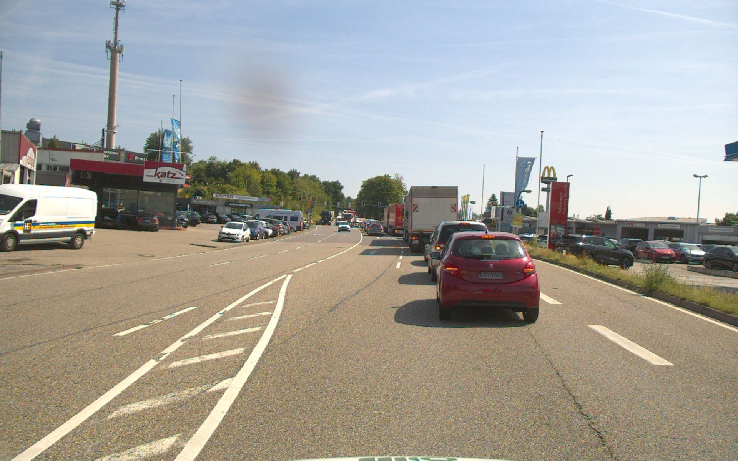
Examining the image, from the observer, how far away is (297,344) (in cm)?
825

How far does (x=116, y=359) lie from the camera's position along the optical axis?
7.18m

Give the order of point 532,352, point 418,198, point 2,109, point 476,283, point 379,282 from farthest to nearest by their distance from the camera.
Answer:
point 418,198 > point 2,109 > point 379,282 > point 476,283 > point 532,352

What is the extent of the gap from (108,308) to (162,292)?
2.83m

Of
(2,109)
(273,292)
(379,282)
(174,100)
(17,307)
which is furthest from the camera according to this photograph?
(174,100)

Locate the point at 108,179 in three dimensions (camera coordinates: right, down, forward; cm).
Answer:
(-2185, -365, 5093)

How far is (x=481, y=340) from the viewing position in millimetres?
8558

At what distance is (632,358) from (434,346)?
244 centimetres

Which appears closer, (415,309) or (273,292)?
(415,309)

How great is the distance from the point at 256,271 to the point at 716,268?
2908 cm

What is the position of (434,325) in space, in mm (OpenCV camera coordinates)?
(951, 1513, 9978)

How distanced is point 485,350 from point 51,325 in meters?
6.47

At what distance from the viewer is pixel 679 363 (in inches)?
286

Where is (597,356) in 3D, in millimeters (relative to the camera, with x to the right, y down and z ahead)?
(2740, 1527, 7648)

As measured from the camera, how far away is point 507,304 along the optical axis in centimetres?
1003

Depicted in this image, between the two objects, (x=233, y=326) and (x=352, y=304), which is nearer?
(x=233, y=326)

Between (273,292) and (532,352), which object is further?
(273,292)

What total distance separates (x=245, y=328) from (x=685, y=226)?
80815 millimetres

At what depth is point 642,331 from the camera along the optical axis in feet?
31.4

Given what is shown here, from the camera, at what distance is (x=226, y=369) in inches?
263

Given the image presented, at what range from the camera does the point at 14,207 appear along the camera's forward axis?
25120 mm

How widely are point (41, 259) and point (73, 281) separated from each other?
716 centimetres

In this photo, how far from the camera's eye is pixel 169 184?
1872 inches
